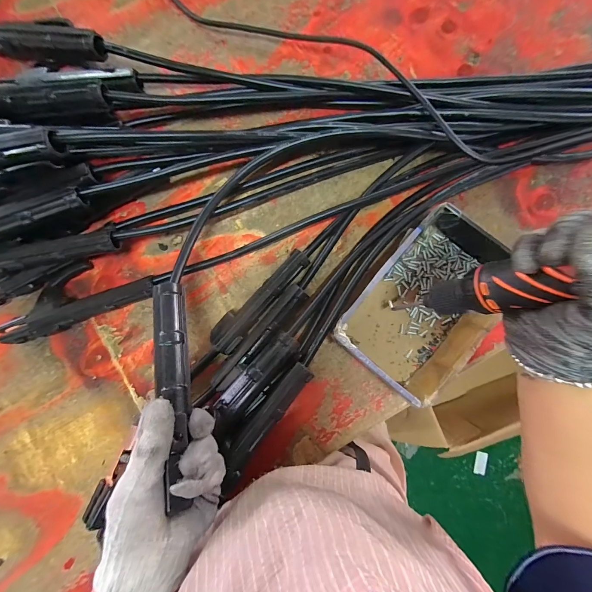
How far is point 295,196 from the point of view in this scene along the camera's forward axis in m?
0.376

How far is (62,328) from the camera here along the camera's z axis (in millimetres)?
344

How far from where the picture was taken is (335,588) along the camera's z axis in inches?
5.83

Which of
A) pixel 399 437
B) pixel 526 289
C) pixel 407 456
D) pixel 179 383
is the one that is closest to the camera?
pixel 526 289

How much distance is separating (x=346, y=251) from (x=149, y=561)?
0.346m

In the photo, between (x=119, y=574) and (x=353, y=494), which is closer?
(x=119, y=574)

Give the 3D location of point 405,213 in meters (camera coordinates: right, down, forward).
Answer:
(0.139, -0.106, 0.356)

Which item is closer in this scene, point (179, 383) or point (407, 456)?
point (179, 383)

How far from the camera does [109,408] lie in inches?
14.06

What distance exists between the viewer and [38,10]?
1.273 feet

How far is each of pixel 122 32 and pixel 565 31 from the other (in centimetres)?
62.2

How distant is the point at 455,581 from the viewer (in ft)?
0.659

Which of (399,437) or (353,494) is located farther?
(399,437)

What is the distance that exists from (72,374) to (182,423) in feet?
0.726

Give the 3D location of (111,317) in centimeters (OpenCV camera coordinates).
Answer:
(-24.3, 2.8, 36.5)

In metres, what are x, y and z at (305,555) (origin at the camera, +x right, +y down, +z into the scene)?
(0.006, 0.153, 0.170)

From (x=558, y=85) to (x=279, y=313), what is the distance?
1.411 feet

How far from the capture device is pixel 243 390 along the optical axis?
0.303 m

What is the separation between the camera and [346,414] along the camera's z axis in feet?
1.171

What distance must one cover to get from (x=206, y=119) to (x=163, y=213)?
14.5 cm

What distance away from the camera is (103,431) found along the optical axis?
36.0cm

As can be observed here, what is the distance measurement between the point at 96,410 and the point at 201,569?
0.249 metres

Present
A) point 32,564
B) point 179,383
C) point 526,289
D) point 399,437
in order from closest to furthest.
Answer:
point 526,289
point 179,383
point 32,564
point 399,437
